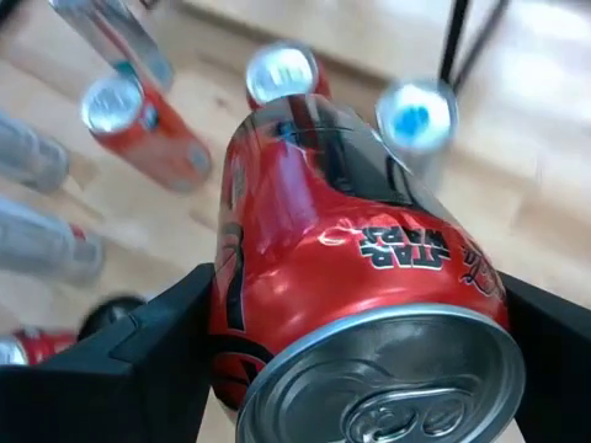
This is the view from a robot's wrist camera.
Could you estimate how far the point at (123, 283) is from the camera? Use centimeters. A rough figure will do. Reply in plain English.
The distance from the camera to the point at (123, 283) is 42 cm.
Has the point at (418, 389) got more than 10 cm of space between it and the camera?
no
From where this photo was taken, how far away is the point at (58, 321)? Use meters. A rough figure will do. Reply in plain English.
The point at (58, 321) appears at a camera distance of 0.43 m.
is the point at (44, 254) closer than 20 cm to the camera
no
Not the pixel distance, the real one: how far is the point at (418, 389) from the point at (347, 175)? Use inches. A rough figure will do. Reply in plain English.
The distance of the point at (418, 389) from the point at (347, 175) is about 2 in.
